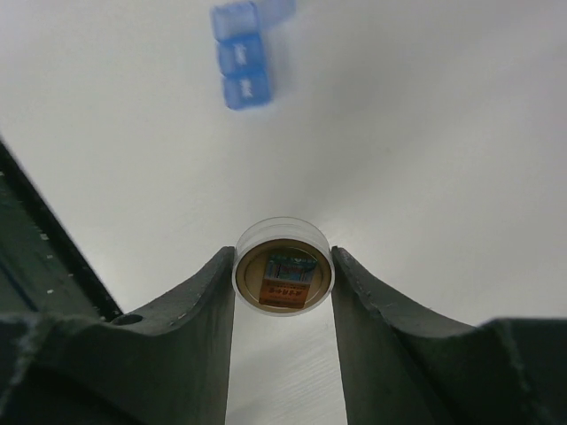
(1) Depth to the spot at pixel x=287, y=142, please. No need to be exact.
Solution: 32 centimetres
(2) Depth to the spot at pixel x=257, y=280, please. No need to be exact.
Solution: 13 centimetres
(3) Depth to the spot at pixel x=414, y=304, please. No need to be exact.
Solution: 9 centimetres
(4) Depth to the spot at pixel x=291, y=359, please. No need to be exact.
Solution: 36 centimetres
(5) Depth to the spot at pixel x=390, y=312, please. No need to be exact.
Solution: 8 centimetres
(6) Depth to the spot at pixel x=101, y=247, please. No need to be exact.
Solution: 35 centimetres
